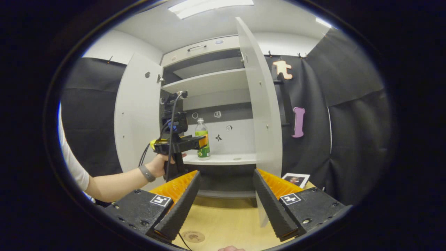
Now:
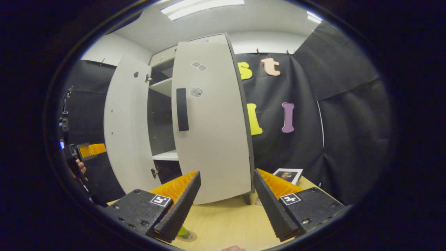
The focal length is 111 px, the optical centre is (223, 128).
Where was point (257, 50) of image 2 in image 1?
[269, 52]
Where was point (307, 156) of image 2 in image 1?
[314, 161]
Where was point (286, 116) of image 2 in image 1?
[296, 121]
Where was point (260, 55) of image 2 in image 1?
[272, 58]
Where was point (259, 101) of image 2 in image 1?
hidden
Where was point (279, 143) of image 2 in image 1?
[289, 147]
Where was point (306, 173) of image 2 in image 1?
[312, 178]
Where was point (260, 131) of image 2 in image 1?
hidden
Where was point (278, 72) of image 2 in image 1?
[290, 76]
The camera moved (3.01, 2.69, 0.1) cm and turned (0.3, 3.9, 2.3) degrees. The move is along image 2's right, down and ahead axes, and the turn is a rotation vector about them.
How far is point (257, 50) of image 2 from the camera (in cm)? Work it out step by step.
Same point in image 1: (269, 52)
Lens distortion: too large to triangulate
Depth ≈ 91.6 cm
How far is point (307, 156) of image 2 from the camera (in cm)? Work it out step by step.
Same point in image 1: (314, 161)
Lens distortion: too large to triangulate
Depth ≈ 78.6 cm
